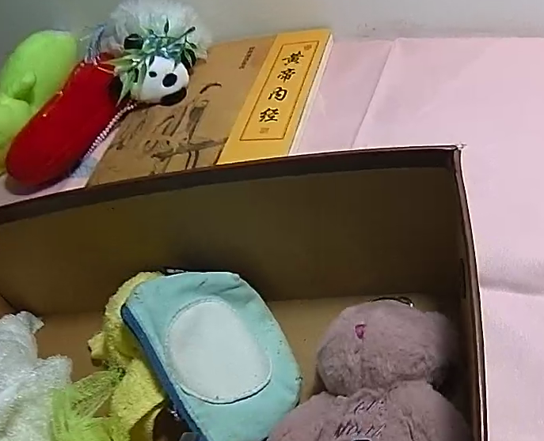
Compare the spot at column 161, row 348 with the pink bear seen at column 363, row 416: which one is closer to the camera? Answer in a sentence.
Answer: Of the spot at column 161, row 348 and the pink bear seen at column 363, row 416, the shallower in depth is the pink bear seen at column 363, row 416.
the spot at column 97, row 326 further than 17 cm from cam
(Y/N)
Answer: Y
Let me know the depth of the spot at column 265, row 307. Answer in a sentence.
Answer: Relative to the camera, the spot at column 265, row 307 sits at a depth of 34.6 cm.
